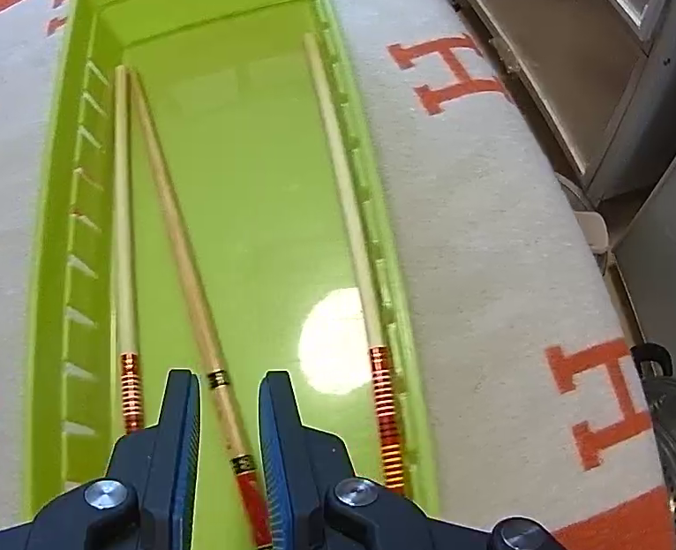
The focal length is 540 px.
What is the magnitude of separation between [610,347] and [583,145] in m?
0.692

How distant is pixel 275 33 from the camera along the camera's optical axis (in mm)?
247

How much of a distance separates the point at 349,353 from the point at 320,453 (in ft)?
0.299

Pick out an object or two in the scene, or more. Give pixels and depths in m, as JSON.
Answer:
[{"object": "green tray", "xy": [61, 218], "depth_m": 0.178}, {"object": "bamboo chopstick", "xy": [180, 236], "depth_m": 0.208}]

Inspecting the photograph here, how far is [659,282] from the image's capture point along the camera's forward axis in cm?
67.3

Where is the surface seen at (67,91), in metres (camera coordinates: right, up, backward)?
(-0.110, 0.077, -0.196)

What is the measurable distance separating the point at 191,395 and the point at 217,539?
88mm

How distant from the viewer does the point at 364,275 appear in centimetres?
19.1

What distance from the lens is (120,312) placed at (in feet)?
0.649

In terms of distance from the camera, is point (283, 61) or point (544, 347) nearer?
point (544, 347)

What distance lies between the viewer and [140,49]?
25.5 centimetres

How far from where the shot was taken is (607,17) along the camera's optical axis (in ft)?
1.845

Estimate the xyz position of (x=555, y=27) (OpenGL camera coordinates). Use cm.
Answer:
(34.5, 35.9, -71.2)

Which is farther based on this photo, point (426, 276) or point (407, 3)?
point (407, 3)

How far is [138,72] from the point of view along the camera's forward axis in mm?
249

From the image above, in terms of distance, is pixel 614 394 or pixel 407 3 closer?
pixel 614 394

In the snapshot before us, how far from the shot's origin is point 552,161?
0.865 meters

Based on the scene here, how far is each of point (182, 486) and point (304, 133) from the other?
170mm
